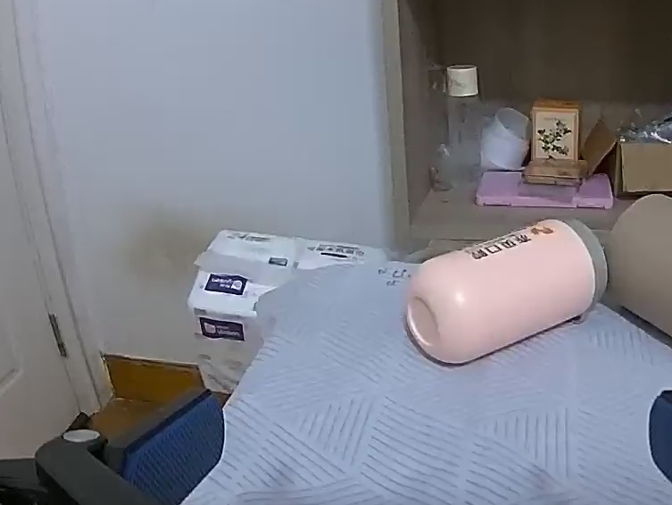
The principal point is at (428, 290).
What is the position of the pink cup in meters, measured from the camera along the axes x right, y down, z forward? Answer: (0.025, 0.030, 0.348)
